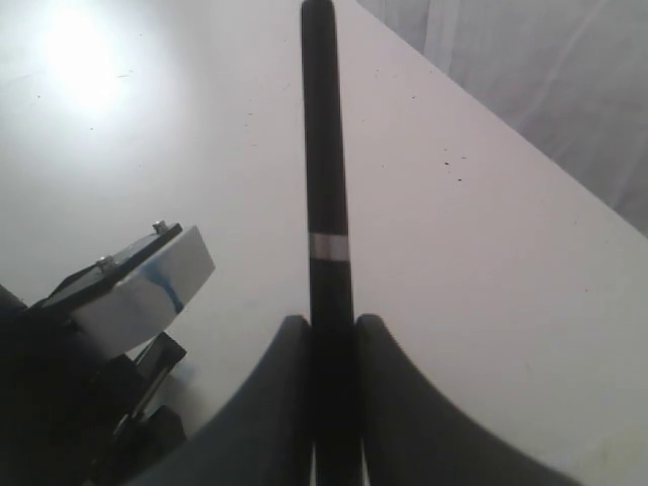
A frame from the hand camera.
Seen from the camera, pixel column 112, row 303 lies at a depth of 6.3 inches.
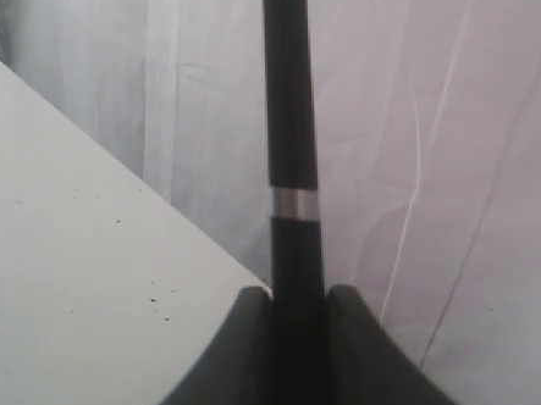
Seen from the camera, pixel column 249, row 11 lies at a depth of 21.6 inches.
